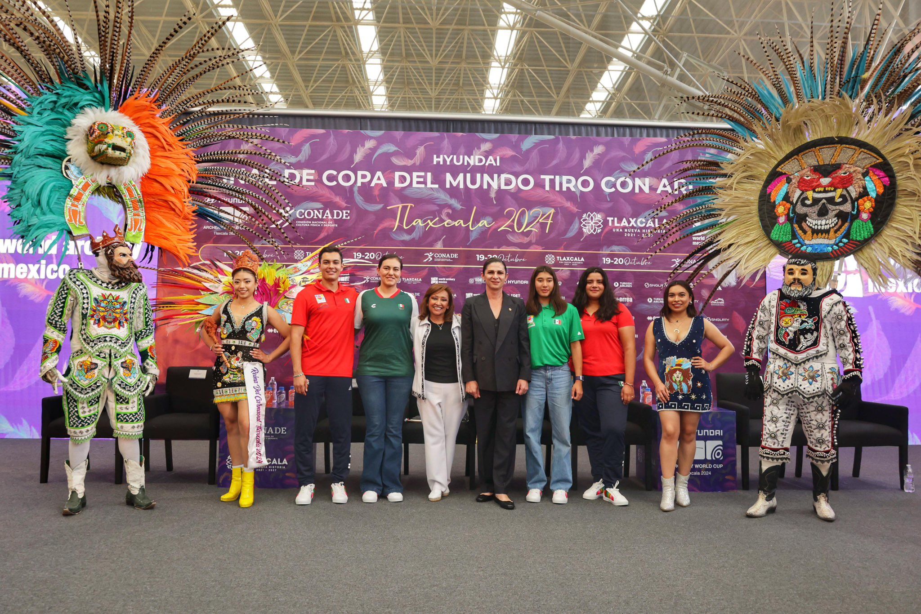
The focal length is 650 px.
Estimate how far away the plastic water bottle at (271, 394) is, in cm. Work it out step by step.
Edge pixels: (271, 376), (271, 407)
True span ≈ 22.5 cm
Span in pixels = 407 - 376 = 31 px
Depth = focal length × true span / span in pixels = 650 × 22.5 / 31 = 471.8 cm
